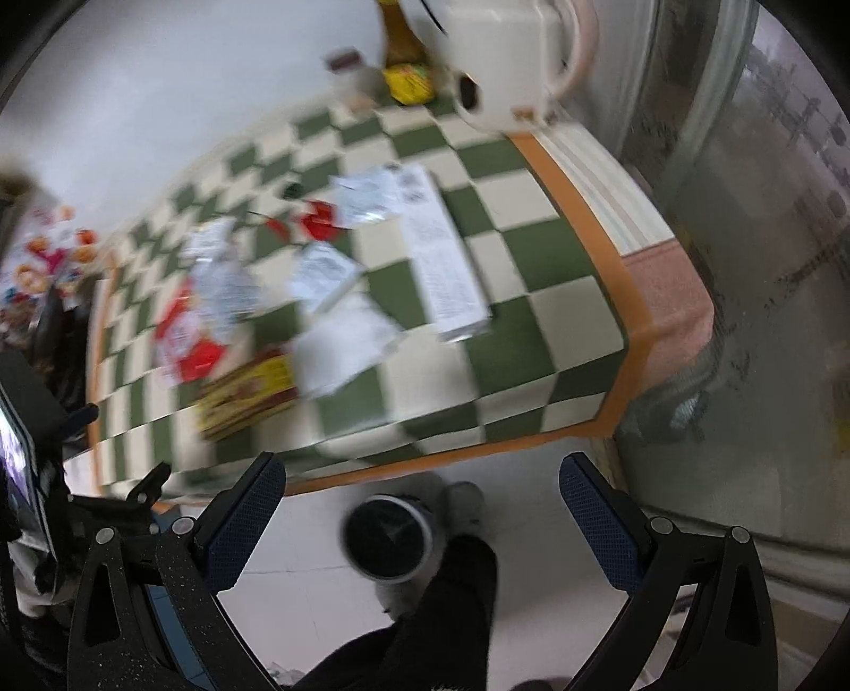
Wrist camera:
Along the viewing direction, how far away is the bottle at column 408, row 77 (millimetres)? ~368 mm
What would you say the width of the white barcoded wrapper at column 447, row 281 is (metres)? ~0.056 m
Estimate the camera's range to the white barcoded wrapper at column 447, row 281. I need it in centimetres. ~30.2 cm
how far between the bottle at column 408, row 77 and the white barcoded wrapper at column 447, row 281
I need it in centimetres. ~37.1 cm
